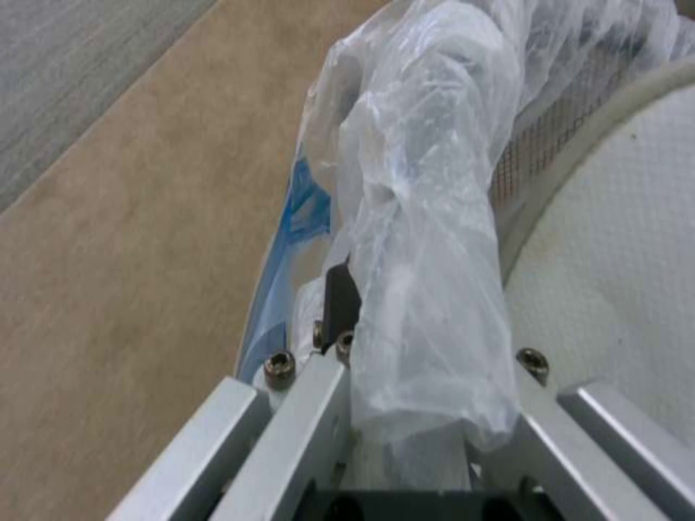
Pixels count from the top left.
From the viewpoint of this photo, the spot at <142, 341> is 48.2 cm away.
The spot at <104, 58> has a depth from the camera of 76.0 cm.
Measured from the camera, the spot at <540, 90> is 15.0 cm away.
The camera sees the spot at <20, 257> at a depth of 51.7 cm.
Taking depth into account, the spot at <270, 61> and the spot at <540, 90> are 78.6 cm apart.
The z-distance from the camera to the spot at <270, 61> is 82.9 cm.
In camera coordinates, the spot at <132, 304> has a depth of 50.4 cm.
Looking through the camera, the spot at <216, 229> is about 58.5 cm away.
